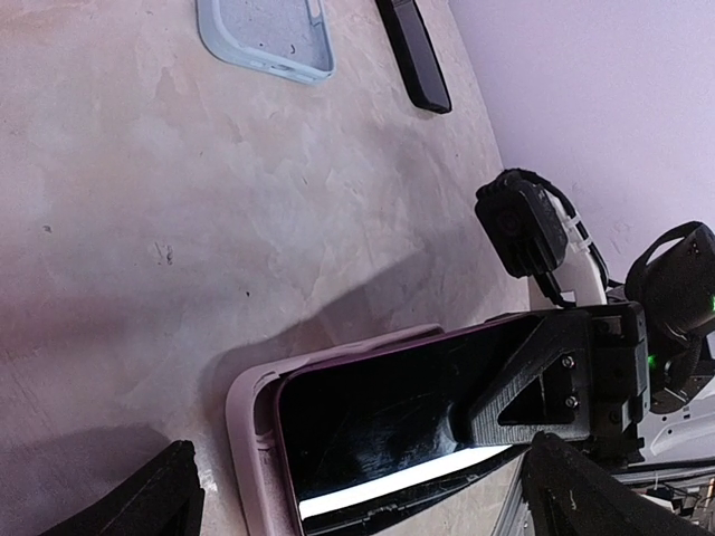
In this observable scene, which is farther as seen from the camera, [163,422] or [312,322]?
[312,322]

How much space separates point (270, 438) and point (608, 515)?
9.3 centimetres

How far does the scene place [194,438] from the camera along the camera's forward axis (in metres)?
0.101

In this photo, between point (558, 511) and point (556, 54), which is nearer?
point (558, 511)

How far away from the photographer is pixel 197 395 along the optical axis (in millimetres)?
105

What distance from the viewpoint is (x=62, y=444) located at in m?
0.069

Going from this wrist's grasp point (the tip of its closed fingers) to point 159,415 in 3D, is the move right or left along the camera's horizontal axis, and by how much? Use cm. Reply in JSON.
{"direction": "left", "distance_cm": 5.6}

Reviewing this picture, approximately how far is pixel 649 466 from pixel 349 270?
0.794m

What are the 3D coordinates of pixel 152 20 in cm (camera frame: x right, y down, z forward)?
(-7.2, -8.6, 10.5)

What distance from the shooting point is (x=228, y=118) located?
132 mm

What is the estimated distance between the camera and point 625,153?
0.511m

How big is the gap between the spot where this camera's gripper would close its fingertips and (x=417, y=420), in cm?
5.1

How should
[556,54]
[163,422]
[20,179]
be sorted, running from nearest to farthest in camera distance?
[20,179] < [163,422] < [556,54]

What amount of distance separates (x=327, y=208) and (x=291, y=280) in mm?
43

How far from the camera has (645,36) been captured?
44.2cm

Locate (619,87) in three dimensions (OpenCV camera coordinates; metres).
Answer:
(0.417, -0.290, 0.489)

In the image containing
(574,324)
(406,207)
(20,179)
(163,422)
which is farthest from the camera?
(406,207)

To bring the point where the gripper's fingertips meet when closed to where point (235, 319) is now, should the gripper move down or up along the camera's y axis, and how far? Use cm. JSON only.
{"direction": "up", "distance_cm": 3.4}

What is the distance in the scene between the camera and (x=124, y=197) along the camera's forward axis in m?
0.095

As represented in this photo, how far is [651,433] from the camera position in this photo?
0.357 metres

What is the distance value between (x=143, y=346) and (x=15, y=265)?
1.61 inches

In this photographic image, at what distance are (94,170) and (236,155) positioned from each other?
5.5 centimetres

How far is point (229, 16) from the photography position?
13.3 centimetres

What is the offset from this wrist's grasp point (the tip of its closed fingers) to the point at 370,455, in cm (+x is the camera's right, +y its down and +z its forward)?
(0.3, 1.5, 3.4)

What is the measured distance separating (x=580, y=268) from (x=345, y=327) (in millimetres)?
131

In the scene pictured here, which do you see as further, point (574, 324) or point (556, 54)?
point (556, 54)

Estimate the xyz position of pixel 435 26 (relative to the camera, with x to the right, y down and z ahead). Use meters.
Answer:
(0.094, -0.297, 0.416)
